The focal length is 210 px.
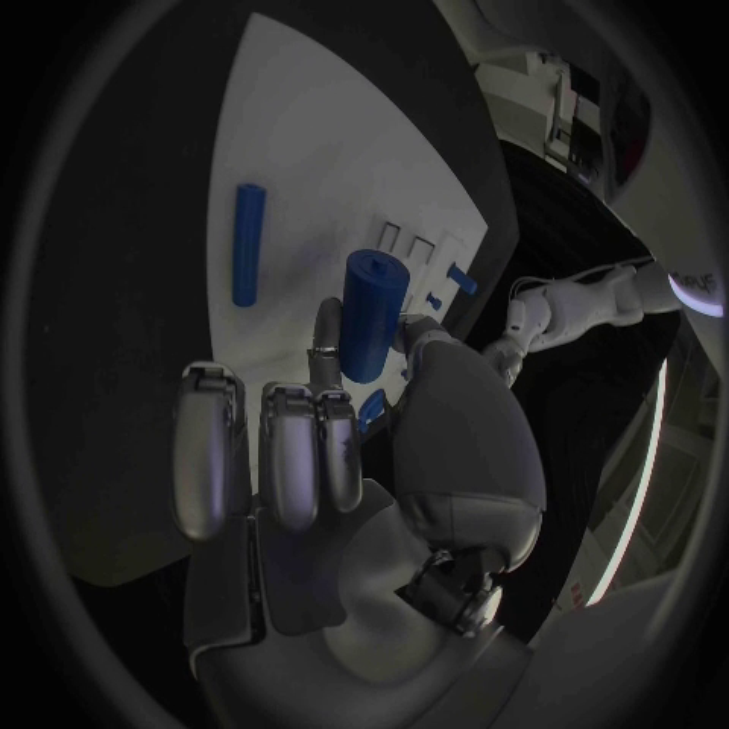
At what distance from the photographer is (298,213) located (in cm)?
10.7

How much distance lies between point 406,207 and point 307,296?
108 millimetres

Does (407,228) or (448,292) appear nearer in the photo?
(407,228)

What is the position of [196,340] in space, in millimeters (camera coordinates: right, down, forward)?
(-103, -12, 105)

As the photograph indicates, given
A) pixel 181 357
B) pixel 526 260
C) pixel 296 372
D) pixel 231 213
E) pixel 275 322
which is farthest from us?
pixel 526 260

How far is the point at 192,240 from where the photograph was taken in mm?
77

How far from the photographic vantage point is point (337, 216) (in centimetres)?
12.5

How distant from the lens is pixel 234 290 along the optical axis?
0.096m

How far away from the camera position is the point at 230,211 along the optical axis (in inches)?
3.19

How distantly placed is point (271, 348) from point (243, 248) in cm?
7.6

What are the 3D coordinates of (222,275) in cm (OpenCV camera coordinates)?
(-7.7, -4.0, 9.6)

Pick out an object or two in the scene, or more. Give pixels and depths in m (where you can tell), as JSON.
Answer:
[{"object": "thick blue cylinder", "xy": [369, 318]}, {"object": "thinner blue rod", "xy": [246, 245], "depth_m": 0.085}]

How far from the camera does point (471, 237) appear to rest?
27.6 centimetres

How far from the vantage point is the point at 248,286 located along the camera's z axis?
0.096 meters

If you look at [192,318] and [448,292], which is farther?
[448,292]

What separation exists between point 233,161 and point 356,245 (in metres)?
0.100

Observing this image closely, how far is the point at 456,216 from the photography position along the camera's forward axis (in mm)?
216

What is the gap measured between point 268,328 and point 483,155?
30.4 centimetres
